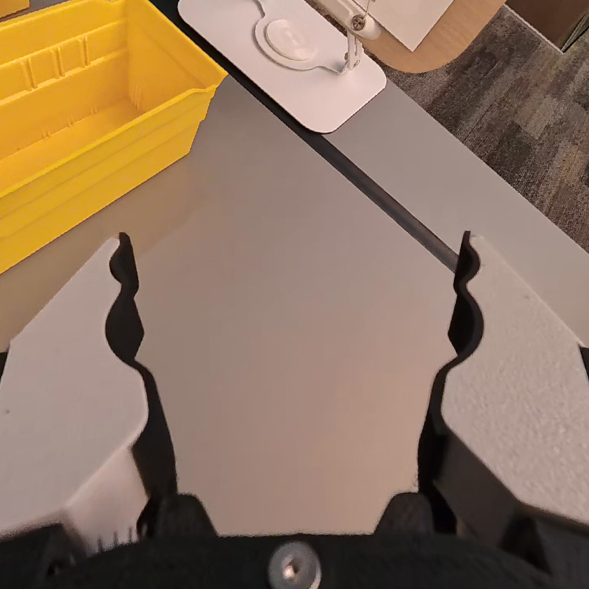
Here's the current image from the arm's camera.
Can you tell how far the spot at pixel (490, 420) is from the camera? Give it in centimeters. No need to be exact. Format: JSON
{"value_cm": 7}

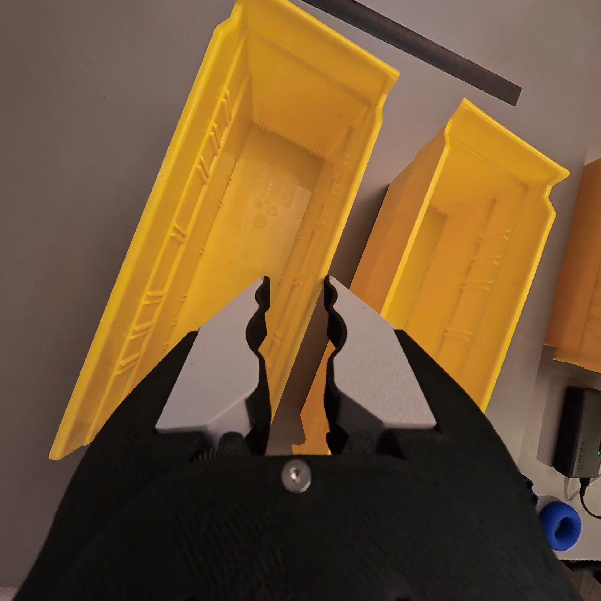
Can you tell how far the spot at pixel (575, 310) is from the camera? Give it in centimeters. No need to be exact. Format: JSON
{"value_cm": 33}

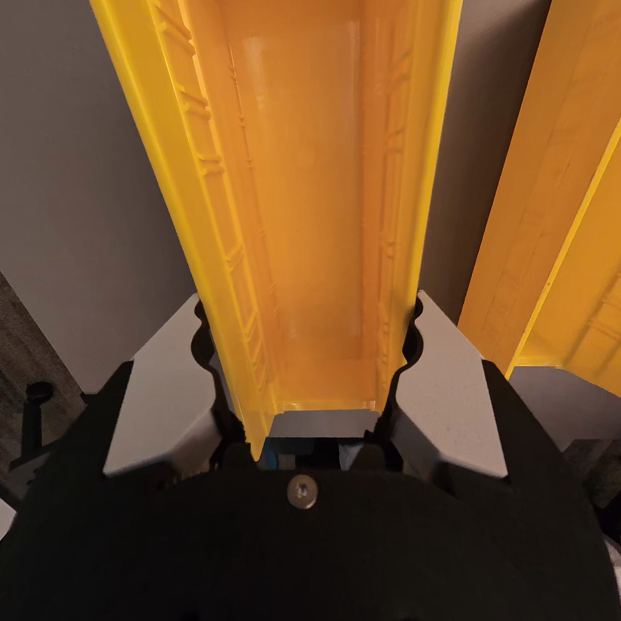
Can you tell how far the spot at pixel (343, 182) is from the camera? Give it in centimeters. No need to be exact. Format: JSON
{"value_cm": 19}

